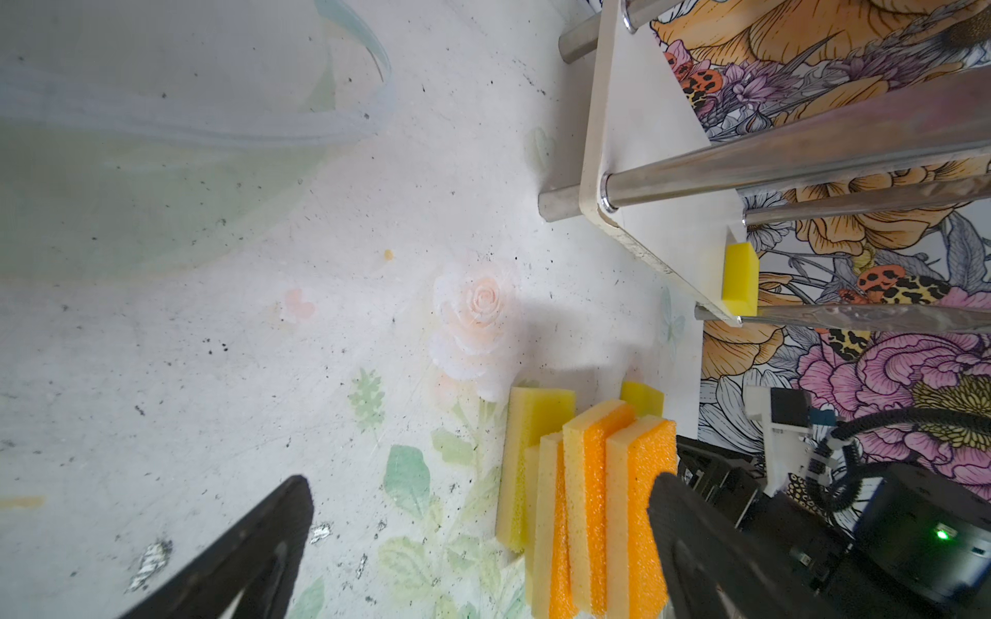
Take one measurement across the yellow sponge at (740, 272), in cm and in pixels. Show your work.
True size ~ 9.9 cm
Edge pixels: (738, 314), (742, 243)
Size in pixels = sqrt((742 - 738)**2 + (314 - 243)**2) = 71 px
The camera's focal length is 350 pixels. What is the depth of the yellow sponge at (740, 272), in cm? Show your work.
Distance = focal length * true size / size in pixels = 350 * 9.9 / 71 = 48.8 cm
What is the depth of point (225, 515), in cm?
16.0
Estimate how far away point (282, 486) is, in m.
0.087
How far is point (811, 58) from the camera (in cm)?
45.0
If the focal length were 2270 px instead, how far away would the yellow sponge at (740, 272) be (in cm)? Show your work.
Distance = focal length * true size / size in pixels = 2270 * 9.9 / 71 = 316.5 cm
